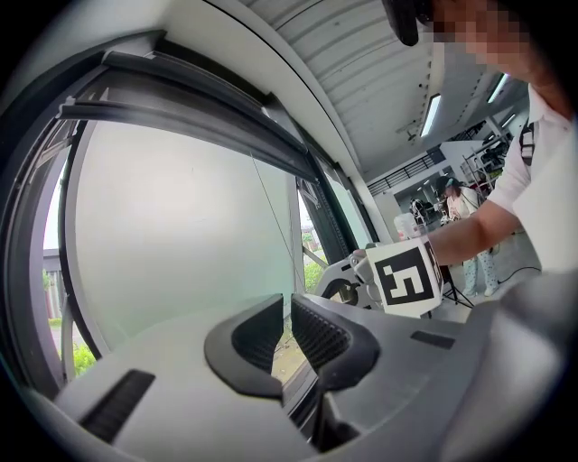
Measured from the camera, the spot at pixel [293, 182] is 69 centimetres away.
The range offset of the spot at pixel [375, 185] beyond the spot at pixel [333, 155] is 206 centimetres.
The estimated distance from the spot at pixel [312, 263] to the spot at pixel [249, 290] is 35 centimetres.
The spot at pixel [330, 279] is at a depth of 20 centimetres.
The actual distance between the spot at pixel [375, 185] and the spot at pixel [330, 279] is close to 507 centimetres.
